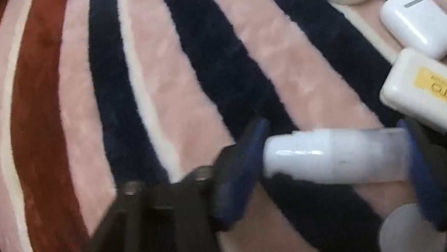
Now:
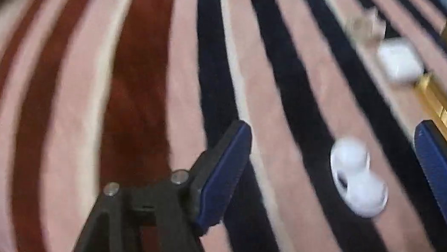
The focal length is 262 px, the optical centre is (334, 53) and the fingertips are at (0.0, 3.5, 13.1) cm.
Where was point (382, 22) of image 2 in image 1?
out of view
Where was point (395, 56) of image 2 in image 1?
[414, 13]
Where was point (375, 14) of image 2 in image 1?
out of view
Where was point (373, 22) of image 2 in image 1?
out of view
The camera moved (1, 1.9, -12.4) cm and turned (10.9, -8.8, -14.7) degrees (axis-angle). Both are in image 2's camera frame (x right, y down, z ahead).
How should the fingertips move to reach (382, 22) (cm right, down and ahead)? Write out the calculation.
Match in image 1: out of view, so can't triangulate
Depth ≈ 33.4 cm
Right of the camera ≈ 6.3 cm
Down from the camera ≈ -4.1 cm
Offset = (right, down, depth) − fingertips = (6.3, -4.1, 33.4) − (0.0, 3.5, 13.1) = (6.3, -7.6, 20.3) cm
Between the fingers? no
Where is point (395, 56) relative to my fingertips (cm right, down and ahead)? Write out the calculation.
Match in image 1: (414, 13)
Lens distortion: small
Corrected for the turn = (414, 13) rotated by (-10.9, 8.8, 14.7) degrees = (461, 90)
Disparity in x = 461 − 395 = 66 px
Pixels from centre = 461 − 334 = 127 px
Depth = (focal length × move right − pixels from centre × move ahead) / disparity = (262 × 1 − 127 × (-12.4)) / 66 = (262 − (-1574.8)) / 66 = 1836.8 / 66 = 27.8 cm
Right of the camera ≈ 6.7 cm
Down from the camera ≈ 0.3 cm
Offset = (right, down, depth) − fingertips = (6.7, 0.3, 27.8) − (0.0, 3.5, 13.1) = (6.7, -3.2, 14.7) cm
Between the fingers? no
